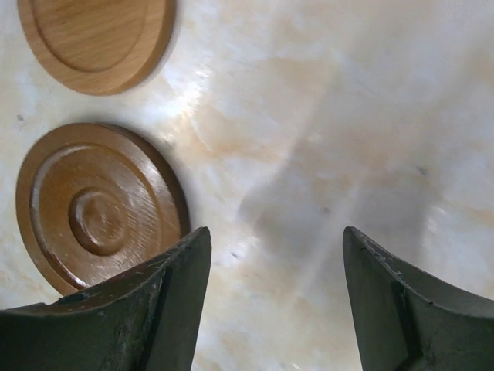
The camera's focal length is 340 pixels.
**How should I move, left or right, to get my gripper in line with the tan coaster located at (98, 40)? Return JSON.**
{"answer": "left"}

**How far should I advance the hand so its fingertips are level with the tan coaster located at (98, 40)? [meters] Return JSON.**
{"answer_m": 0.085}

